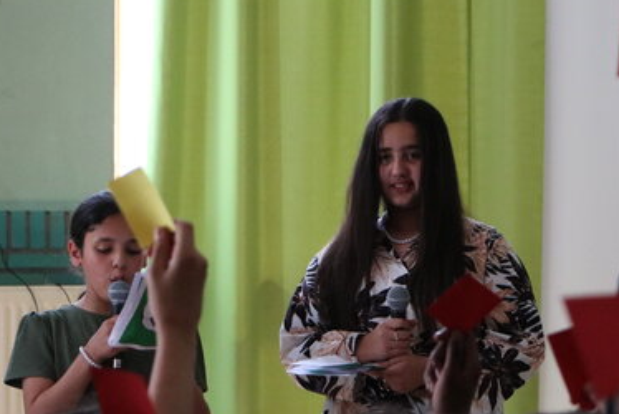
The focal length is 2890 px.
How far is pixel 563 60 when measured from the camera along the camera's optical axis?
26.6ft

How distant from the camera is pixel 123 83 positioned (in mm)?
8728

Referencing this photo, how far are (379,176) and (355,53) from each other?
2364mm

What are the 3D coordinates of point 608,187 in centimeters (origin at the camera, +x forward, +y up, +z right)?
(804, 5, 83)

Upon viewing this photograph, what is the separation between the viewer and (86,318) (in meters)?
5.87

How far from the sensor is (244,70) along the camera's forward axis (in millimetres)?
8191

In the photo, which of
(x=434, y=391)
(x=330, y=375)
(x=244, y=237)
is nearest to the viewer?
(x=434, y=391)

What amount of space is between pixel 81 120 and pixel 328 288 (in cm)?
258

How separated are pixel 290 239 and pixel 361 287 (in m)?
2.42

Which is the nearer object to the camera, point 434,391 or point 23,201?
point 434,391

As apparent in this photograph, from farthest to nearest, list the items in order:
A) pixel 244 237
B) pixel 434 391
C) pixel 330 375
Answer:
pixel 244 237
pixel 330 375
pixel 434 391

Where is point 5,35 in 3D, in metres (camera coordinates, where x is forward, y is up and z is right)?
(8.29, 0.49, -0.87)

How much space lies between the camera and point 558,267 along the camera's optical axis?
26.3 ft

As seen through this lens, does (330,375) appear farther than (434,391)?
Yes

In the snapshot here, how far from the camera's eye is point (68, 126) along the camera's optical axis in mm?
8343

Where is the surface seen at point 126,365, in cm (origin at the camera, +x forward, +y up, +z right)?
(569, -31, -36)

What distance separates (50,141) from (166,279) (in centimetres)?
558

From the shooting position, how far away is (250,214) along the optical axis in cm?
823

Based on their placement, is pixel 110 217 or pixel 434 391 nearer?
pixel 434 391

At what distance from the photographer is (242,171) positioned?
8161 mm

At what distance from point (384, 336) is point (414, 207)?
547 mm

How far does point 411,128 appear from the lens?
6074 millimetres

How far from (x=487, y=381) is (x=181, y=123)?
2767 millimetres
